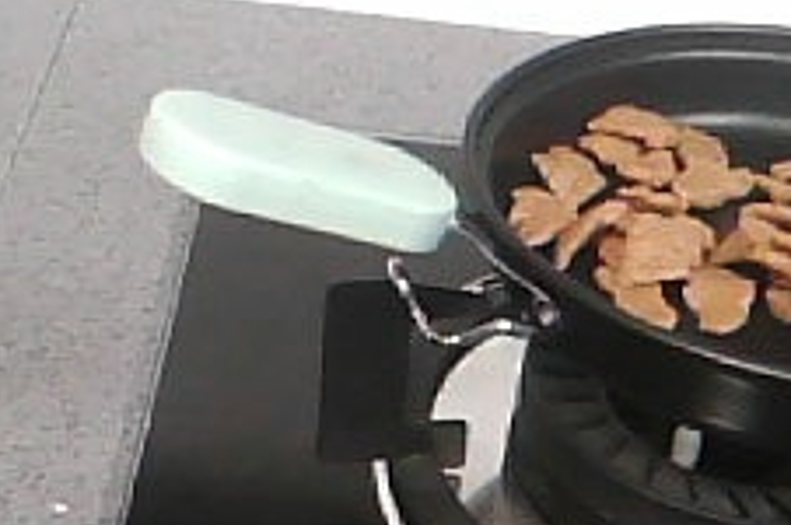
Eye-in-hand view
Right or left: which direction should I push the black frying pan near (782, 92) to widen its gap from the photo's centre line? Right
If the camera swivels sideways, in which direction, left or right, is the black frying pan near (782, 92) lost before it is ever centred? Left
Because of the pale green handle near (264, 162), which side of the frame is the risky lane, left or right? Left
